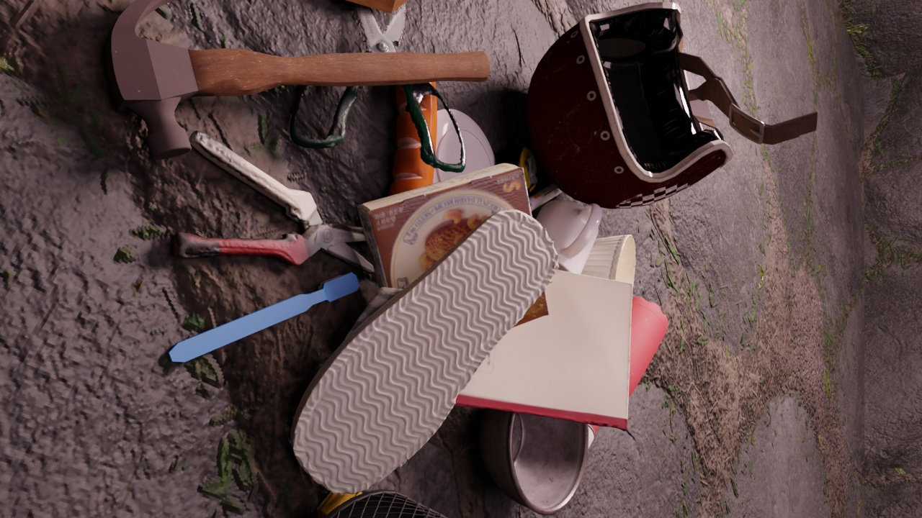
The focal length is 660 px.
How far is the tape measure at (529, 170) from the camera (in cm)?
75.0
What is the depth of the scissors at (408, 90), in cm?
57.6
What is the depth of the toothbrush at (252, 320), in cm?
50.6
